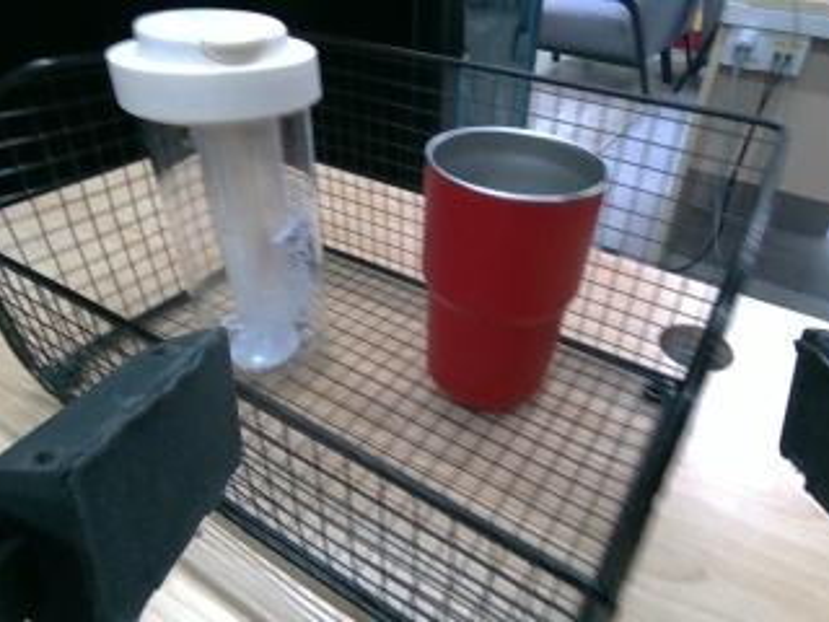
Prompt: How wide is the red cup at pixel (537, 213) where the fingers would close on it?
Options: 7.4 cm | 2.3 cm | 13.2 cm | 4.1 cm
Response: 7.4 cm

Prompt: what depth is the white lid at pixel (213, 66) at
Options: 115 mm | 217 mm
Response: 217 mm

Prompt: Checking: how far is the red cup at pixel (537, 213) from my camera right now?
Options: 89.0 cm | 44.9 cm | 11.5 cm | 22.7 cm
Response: 22.7 cm

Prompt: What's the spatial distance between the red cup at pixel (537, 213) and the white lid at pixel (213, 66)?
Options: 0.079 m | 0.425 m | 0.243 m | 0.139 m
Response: 0.139 m

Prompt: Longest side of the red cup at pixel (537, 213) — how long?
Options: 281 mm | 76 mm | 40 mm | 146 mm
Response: 146 mm

